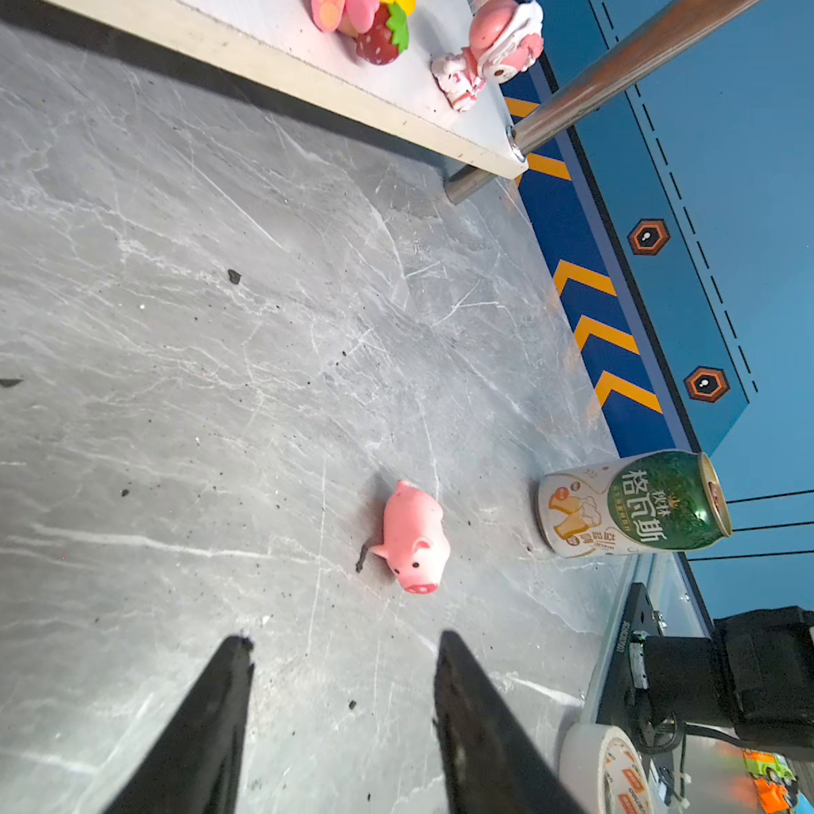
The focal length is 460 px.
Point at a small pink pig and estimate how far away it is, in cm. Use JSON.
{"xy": [416, 547], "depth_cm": 21.4}
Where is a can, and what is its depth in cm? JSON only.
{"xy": [642, 504], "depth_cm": 31.3}
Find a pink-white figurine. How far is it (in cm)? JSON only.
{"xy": [506, 43], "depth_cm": 25.8}
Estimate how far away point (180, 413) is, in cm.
17.5
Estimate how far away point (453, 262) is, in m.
0.393
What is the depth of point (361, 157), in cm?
33.0
